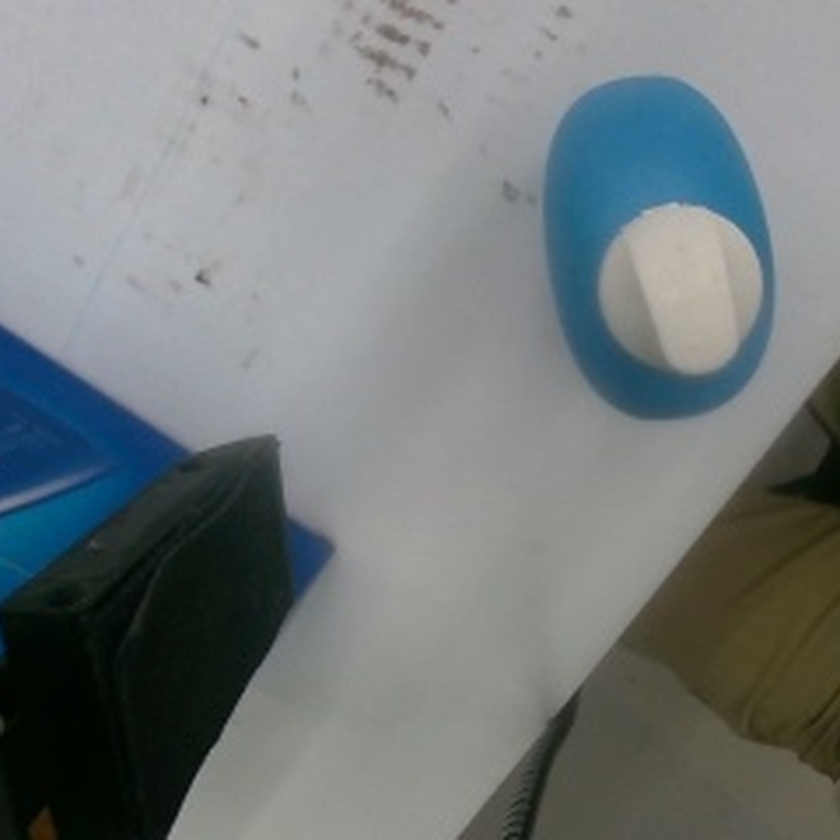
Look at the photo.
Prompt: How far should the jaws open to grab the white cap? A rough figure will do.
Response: Roughly 3 centimetres

